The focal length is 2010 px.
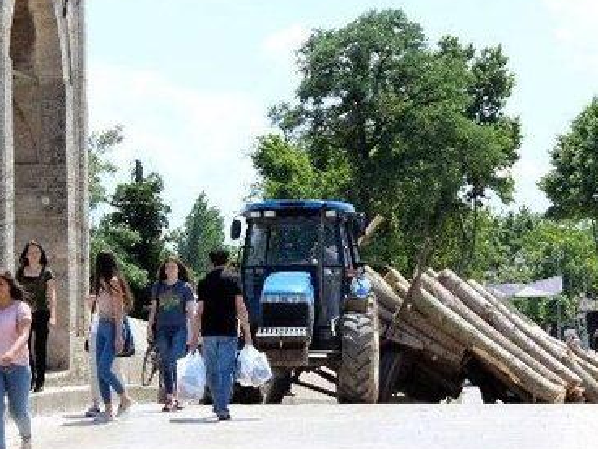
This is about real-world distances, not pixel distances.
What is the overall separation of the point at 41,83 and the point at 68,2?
1.58 meters

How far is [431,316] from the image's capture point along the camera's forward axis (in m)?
27.6

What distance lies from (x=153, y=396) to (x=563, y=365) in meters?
6.00

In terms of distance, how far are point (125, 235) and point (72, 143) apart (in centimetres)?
4227

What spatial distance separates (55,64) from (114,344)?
701 inches

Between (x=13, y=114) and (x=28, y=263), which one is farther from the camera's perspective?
(x=13, y=114)

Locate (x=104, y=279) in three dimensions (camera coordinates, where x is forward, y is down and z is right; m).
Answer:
(18.97, 0.52, -1.84)

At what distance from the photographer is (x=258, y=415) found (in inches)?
802

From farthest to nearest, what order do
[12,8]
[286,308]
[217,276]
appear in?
[12,8], [286,308], [217,276]

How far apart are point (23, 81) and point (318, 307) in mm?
12488

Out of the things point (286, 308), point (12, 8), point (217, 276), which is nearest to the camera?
point (217, 276)

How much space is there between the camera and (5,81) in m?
31.5

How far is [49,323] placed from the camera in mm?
19888

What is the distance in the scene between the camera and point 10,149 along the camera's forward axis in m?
32.0

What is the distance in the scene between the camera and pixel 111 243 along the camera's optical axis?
77537 millimetres

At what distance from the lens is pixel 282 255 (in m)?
26.1

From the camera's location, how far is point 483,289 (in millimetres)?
30721

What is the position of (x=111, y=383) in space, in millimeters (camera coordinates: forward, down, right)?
(19259, 1525, -1805)

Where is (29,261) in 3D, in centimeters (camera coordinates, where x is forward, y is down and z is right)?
(1991, 37, -267)

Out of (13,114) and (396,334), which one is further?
(13,114)

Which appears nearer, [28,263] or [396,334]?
[28,263]

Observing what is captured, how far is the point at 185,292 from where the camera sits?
67.5 feet

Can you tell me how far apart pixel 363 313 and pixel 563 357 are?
5045mm
